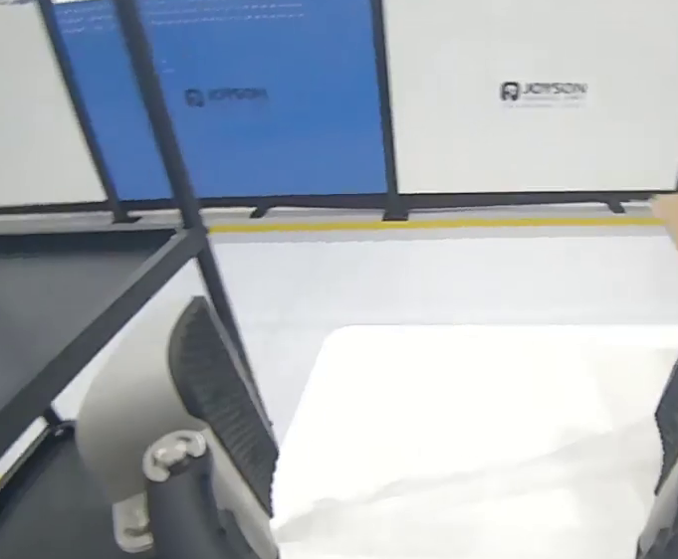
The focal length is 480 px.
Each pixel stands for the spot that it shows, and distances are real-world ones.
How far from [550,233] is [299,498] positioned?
2155mm

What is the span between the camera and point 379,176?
2.518 m

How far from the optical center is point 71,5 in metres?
2.385

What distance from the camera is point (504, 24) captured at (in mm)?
2063

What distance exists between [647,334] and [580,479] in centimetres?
23.4

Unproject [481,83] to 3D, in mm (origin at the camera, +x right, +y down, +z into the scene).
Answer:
(660, -929, 2203)

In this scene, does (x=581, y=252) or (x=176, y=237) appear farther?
(x=581, y=252)

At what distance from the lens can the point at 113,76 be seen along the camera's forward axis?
2.499 meters

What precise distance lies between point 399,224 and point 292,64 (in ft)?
2.939

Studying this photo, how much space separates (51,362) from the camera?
413 millimetres

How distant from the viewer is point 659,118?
2068mm

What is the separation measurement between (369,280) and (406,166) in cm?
75.6

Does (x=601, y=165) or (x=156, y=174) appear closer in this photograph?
(x=601, y=165)

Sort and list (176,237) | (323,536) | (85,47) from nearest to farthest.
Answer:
(323,536) < (176,237) < (85,47)

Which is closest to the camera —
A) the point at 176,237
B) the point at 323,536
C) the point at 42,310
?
the point at 323,536

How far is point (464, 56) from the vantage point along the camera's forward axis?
7.109 feet

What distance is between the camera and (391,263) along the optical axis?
2153mm

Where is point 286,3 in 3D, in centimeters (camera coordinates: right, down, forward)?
(-22.6, -120.7, 222.9)

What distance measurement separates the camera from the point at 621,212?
2.333 meters

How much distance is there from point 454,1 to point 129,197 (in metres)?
1.902

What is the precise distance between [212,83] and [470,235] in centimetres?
142.1

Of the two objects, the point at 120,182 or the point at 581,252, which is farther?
the point at 120,182

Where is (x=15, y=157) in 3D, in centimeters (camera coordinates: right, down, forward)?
(-159.3, -60.0, 273.5)
